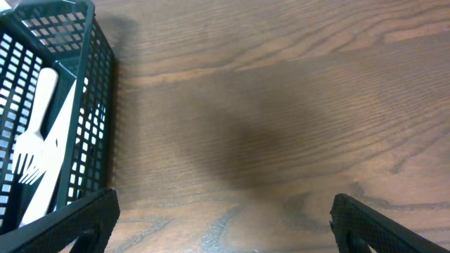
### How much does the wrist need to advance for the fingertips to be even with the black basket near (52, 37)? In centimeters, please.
27 centimeters

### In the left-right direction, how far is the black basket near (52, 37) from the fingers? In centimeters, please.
25 centimeters left

